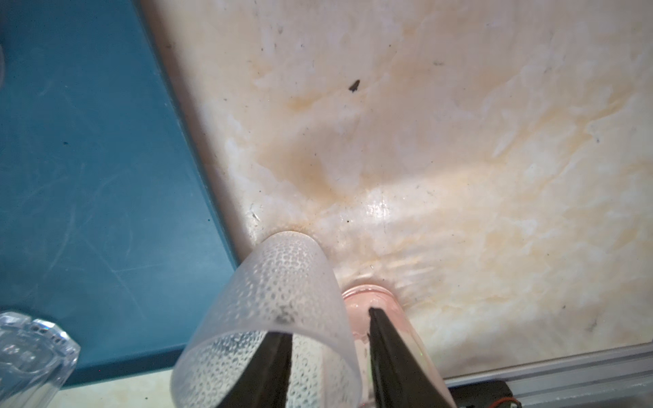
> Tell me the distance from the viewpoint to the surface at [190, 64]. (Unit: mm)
116
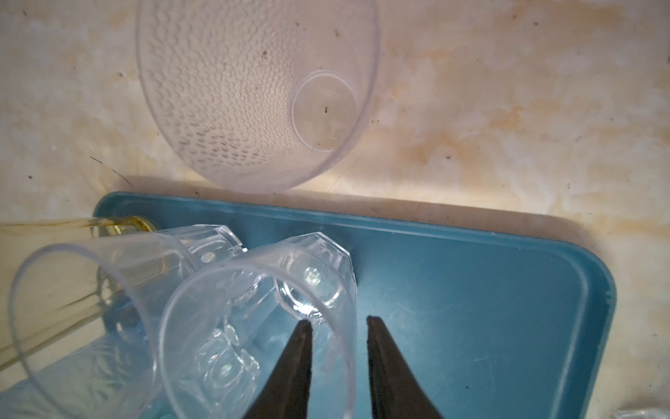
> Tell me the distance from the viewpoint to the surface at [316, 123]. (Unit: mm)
167
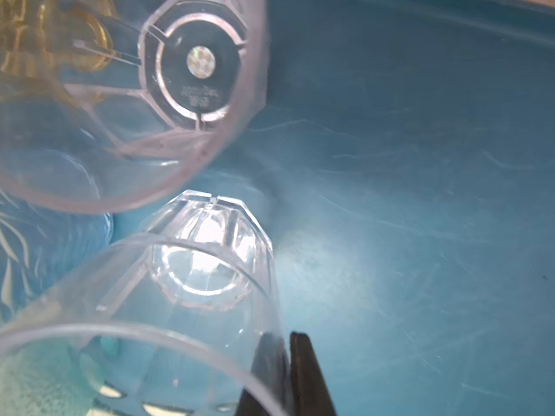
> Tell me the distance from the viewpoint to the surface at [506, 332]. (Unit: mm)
174
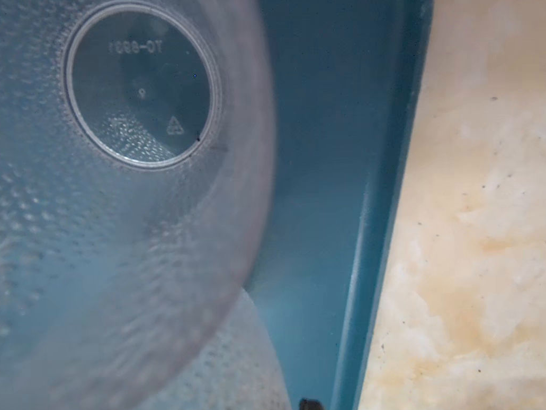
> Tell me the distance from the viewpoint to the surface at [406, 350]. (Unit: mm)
183
